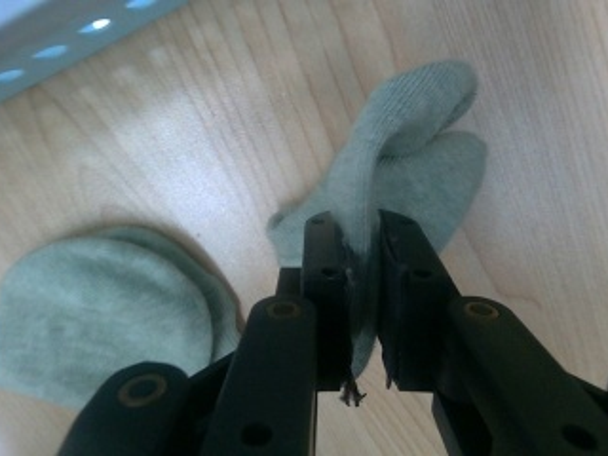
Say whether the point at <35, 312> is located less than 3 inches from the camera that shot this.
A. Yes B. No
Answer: B.
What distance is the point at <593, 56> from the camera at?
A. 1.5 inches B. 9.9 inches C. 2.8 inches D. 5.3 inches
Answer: D.
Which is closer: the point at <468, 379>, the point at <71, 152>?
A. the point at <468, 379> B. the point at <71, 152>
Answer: A.
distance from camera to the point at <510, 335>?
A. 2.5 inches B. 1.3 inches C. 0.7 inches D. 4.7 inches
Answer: A.
